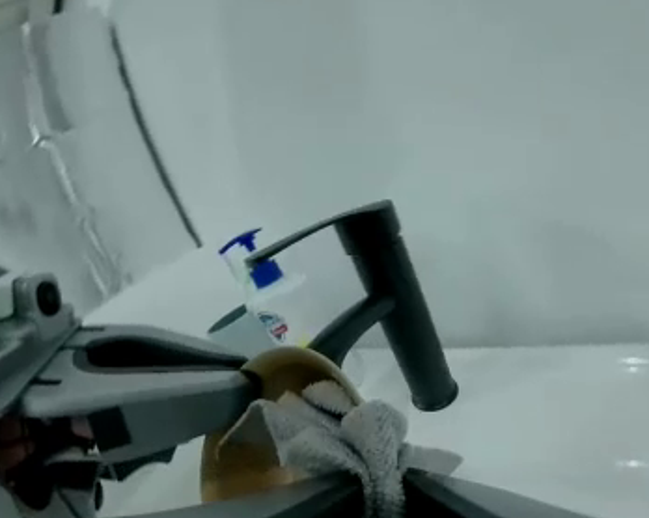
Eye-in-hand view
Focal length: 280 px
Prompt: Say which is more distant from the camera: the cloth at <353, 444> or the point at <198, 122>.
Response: The point at <198, 122>

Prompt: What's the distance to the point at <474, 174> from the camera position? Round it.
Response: Around 22 centimetres

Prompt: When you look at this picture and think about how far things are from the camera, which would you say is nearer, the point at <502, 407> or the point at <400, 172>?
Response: The point at <502, 407>

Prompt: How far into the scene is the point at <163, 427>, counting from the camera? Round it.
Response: Around 10 centimetres

